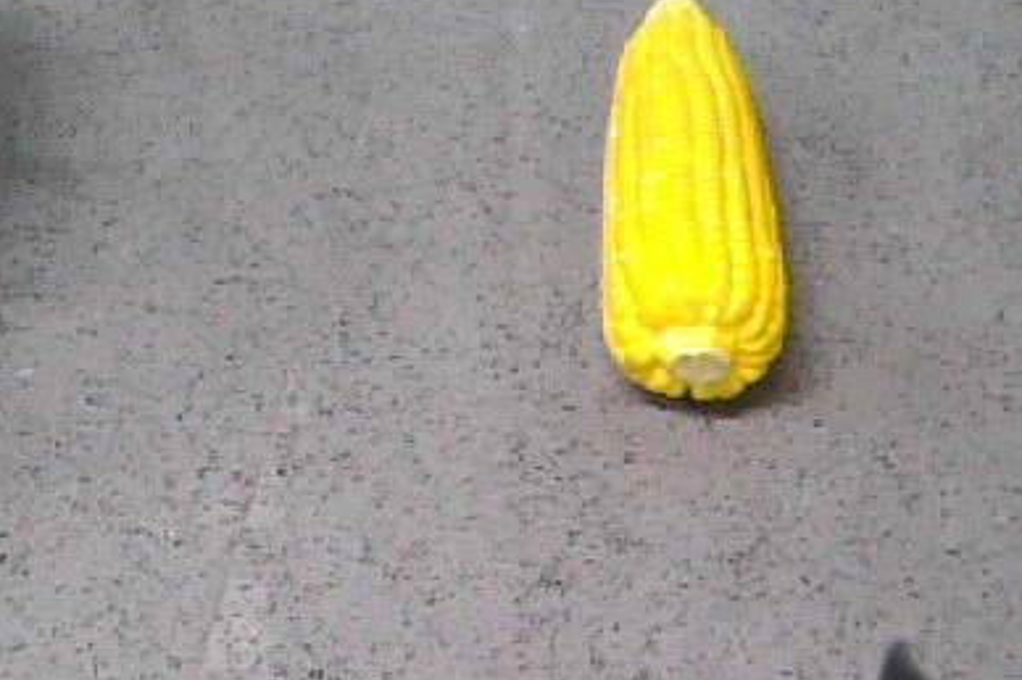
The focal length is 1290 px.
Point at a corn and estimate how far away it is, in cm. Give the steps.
Position in the image: (694, 256)
Endpoints: (604, 196), (775, 196)
Span in the image = 775 - 604 = 171 px
Real span: about 4.9 cm
Depth = focal length * real span / span in the image = 1290 * 4.9 / 171 = 37.0 cm
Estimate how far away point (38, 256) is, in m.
0.43
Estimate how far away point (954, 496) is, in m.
0.35
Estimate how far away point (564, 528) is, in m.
0.35
